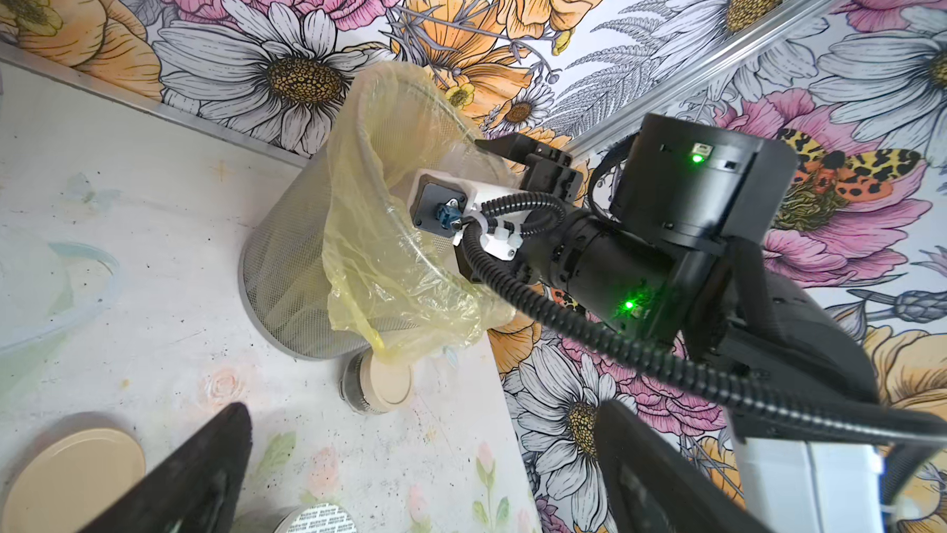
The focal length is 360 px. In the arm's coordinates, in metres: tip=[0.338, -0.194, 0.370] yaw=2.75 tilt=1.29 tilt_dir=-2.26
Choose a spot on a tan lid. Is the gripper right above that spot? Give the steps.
Tan lid: pixel (85, 471)
Where the gripper would land: (109, 500)
Gap right in the image ≈ -0.026 m
Gap up in the image ≈ 0.015 m
Image right, in the arm's axes = (cos(yaw), sin(yaw)) = (cos(2.75), sin(2.75)) = (-0.924, 0.382)
Image up, in the arm's axes = (-sin(yaw), cos(yaw)) = (-0.382, -0.924)
Move = gap right × image right + gap up × image up = -0.026 × (-0.924, 0.382) + 0.015 × (-0.382, -0.924) = (0.018, -0.024) m
Target = tip + move = (0.338, -0.194) + (0.018, -0.024) = (0.356, -0.218) m
Distance to move = √(0.018² + (-0.024)²) = 0.030 m
Lined up (within 0.02 m)? 0.030 ≥ 0.02, so no
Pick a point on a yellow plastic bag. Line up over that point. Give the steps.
Yellow plastic bag: pixel (392, 92)
Where the gripper would land: (109, 500)
Gap right in the image ≈ 0.054 m
Gap up in the image ≈ 0.341 m
Image right, in the arm's axes = (cos(yaw), sin(yaw)) = (cos(2.75), sin(2.75)) = (-0.924, 0.382)
Image up, in the arm's axes = (-sin(yaw), cos(yaw)) = (-0.382, -0.924)
Move = gap right × image right + gap up × image up = 0.054 × (-0.924, 0.382) + 0.341 × (-0.382, -0.924) = (-0.180, -0.294) m
Target = tip + move = (0.338, -0.194) + (-0.180, -0.294) = (0.158, -0.488) m
Distance to move = √((-0.180)² + (-0.294)²) = 0.345 m
Already lined up (within 0.02 m)? 0.345 ≥ 0.02, so no
